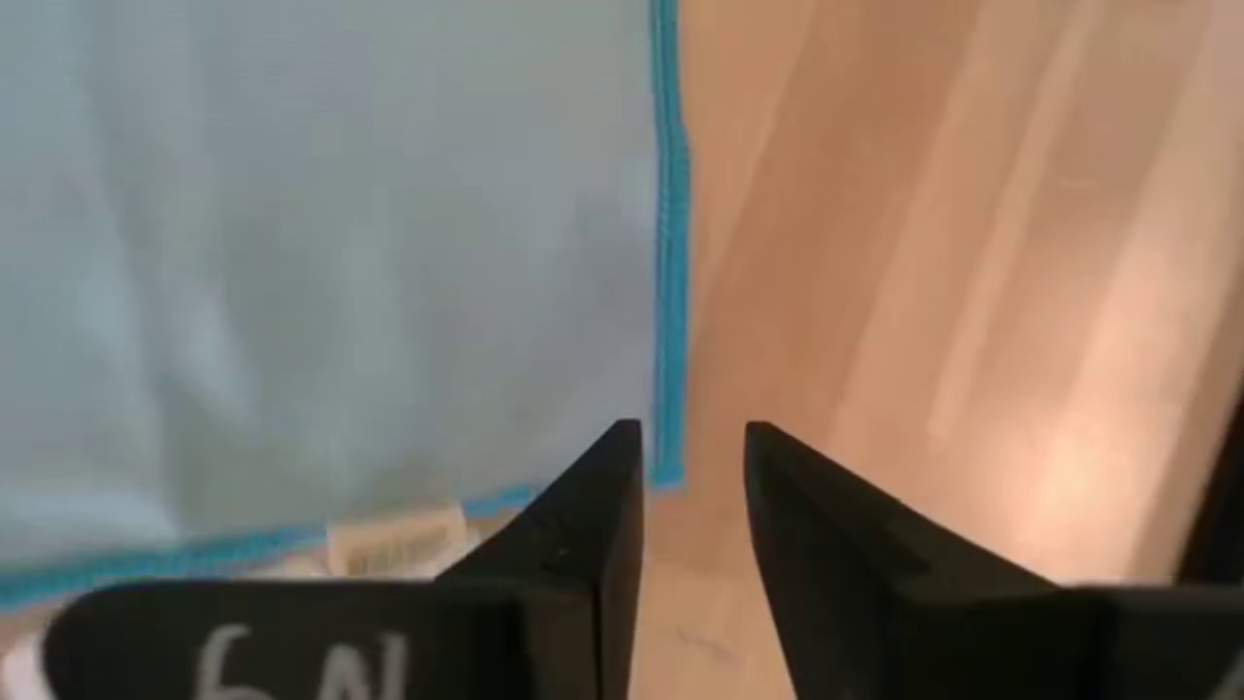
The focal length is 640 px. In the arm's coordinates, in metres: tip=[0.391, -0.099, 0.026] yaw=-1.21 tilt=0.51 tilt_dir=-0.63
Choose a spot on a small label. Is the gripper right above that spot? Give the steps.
Small label: at (399, 541)
Spot straight below the gripper: (606, 421)
Error right in the image ~ -0.044 m
Error up in the image ~ -0.021 m
Image right, in the arm's axes = (cos(yaw), sin(yaw)) = (cos(-1.21), sin(-1.21)) = (0.353, -0.936)
Image up, in the arm's axes = (-sin(yaw), cos(yaw)) = (0.936, 0.353)
Move = error right * image right + error up * image up = -0.044 * (0.353, -0.936) + (-0.021) * (0.936, 0.353) = (-0.035, 0.034) m
Target = tip + move = (0.391, -0.099) + (-0.035, 0.034) = (0.356, -0.065) m
Length of the move = sqrt((-0.035)**2 + 0.034**2) = 0.049 m
Lined up (within 0.02 m)? 0.049 >= 0.02, so no
